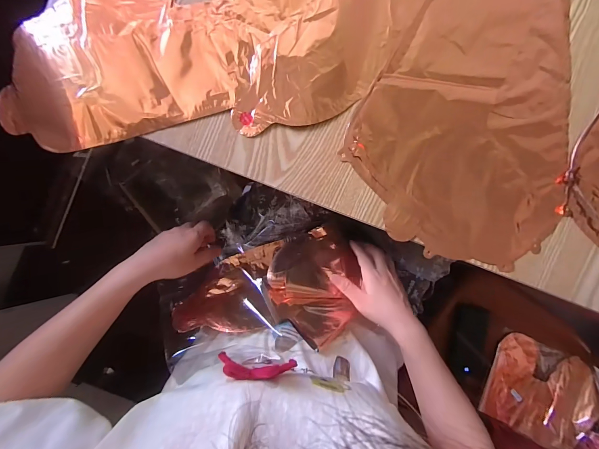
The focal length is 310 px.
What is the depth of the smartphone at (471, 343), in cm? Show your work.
Opposite edges: (460, 305), (461, 380)
Actual span parallel to the image plane ≈ 17.5 cm
Apparent span = √((461 - 460)² + (380 - 305)²) = 75 px
Distance from the camera = focal length × actual span / apparent span = 310 × 17.5 / 75 = 72.3 cm
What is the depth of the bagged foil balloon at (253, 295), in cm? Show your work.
Opposite edges: (173, 329), (361, 270)
Actual span parallel to the image plane ≈ 28.2 cm
Apparent span = √((361 - 173)² + (329 - 270)²) = 197 px
Distance from the camera = focal length × actual span / apparent span = 310 × 28.2 / 197 = 44.4 cm
